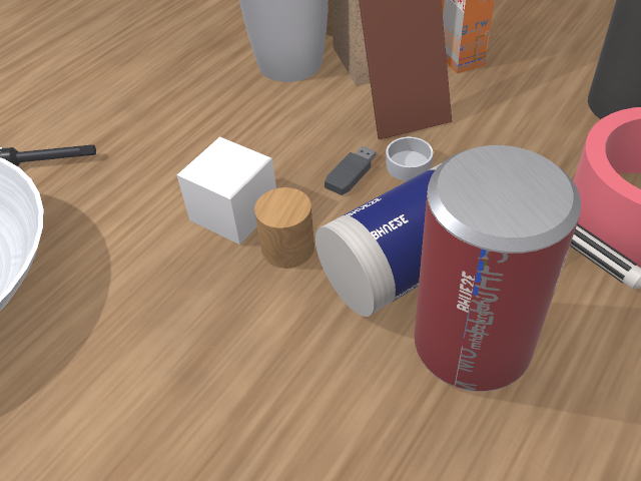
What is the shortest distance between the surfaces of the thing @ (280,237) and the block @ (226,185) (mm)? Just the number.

11

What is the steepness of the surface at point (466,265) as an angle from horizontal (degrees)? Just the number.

90

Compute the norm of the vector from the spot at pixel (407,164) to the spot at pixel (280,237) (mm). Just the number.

127

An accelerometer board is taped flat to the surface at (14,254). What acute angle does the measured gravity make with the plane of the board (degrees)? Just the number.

54

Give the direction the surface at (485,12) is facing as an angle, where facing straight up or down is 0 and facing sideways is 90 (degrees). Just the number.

90

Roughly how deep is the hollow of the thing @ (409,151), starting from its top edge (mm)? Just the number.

12

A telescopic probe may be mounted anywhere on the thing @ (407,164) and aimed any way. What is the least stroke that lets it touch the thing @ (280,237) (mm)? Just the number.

79

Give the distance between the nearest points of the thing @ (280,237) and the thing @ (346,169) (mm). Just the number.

41

